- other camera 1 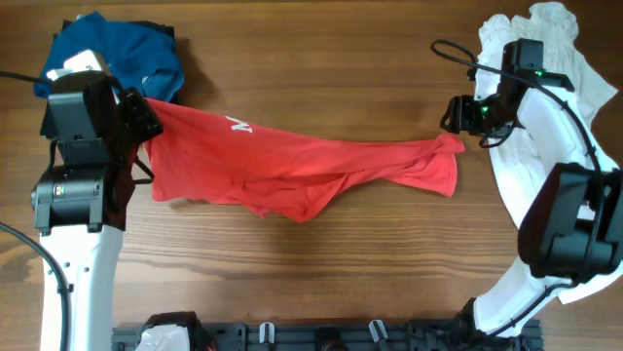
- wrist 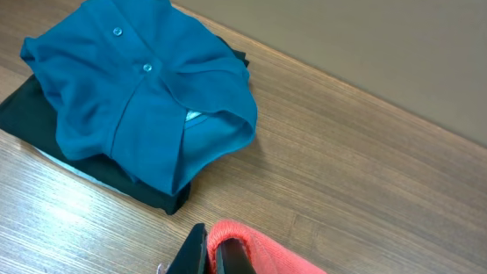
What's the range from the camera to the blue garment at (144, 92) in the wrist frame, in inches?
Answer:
Close to 13.1 in.
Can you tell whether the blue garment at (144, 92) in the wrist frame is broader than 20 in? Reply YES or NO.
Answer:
NO.
